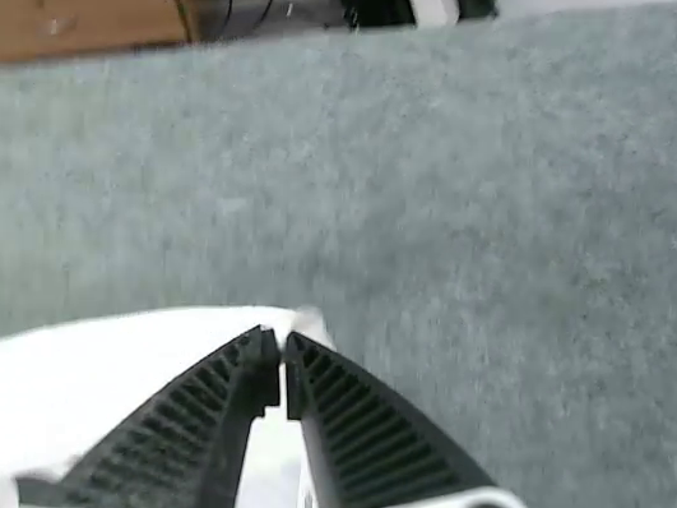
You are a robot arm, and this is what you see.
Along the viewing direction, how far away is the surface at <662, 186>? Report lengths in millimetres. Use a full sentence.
The surface at <662, 186> lies at roughly 310 millimetres from the camera.
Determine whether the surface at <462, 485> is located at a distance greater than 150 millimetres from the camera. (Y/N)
N
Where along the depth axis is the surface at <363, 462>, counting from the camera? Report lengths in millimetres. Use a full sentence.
From the viewpoint of this photo, the surface at <363, 462> is 89 millimetres away.
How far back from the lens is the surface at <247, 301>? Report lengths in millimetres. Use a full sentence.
The estimated depth of the surface at <247, 301> from the camera is 291 millimetres.
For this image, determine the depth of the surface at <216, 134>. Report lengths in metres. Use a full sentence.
Along the camera's viewing axis, the surface at <216, 134> is 0.319 metres out.
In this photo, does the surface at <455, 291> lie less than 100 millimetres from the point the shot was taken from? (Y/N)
N
